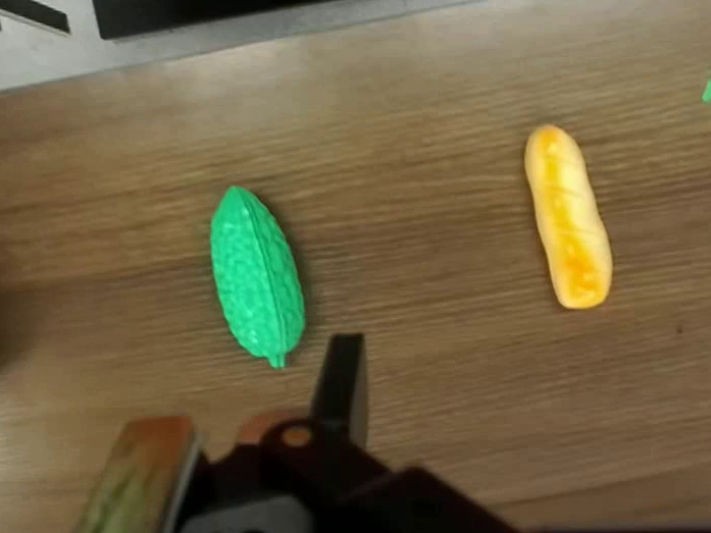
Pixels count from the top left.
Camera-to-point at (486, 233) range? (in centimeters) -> 41.8
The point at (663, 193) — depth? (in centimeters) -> 40.4
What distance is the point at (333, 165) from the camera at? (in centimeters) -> 41.9
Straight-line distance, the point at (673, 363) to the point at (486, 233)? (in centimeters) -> 13.6
